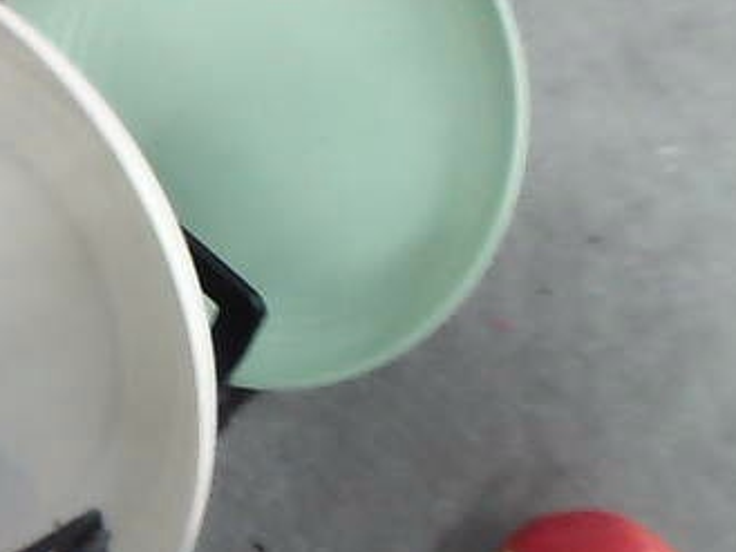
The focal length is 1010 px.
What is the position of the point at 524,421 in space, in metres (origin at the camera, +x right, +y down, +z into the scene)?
(0.073, 0.068, 0.468)

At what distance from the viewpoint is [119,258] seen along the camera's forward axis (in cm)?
27.4

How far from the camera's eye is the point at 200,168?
0.410m

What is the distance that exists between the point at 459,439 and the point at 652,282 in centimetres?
16.7

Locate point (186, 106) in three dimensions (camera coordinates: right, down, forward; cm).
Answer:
(-7.0, -6.7, 41.1)

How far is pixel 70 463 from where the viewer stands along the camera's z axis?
299 millimetres

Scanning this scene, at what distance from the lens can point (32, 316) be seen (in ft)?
0.971

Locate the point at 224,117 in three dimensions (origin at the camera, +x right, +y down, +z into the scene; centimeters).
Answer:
(-5.5, -6.2, 40.7)

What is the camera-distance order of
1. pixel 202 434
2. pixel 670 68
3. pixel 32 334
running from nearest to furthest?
pixel 202 434, pixel 32 334, pixel 670 68

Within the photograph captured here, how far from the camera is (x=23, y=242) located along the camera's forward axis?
292 mm

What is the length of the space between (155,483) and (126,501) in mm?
16

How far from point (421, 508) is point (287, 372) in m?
0.088

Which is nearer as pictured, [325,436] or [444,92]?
[444,92]

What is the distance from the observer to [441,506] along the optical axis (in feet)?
1.406

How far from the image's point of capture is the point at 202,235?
410 mm

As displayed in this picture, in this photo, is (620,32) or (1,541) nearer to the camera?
(1,541)

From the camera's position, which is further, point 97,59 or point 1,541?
point 97,59

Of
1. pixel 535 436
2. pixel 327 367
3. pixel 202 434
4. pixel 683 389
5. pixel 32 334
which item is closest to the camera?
pixel 202 434

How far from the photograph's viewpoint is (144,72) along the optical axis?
413mm

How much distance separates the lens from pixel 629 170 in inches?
23.47

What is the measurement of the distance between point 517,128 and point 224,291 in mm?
117

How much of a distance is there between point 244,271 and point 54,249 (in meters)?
0.123

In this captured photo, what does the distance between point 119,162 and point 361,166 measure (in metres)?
0.150
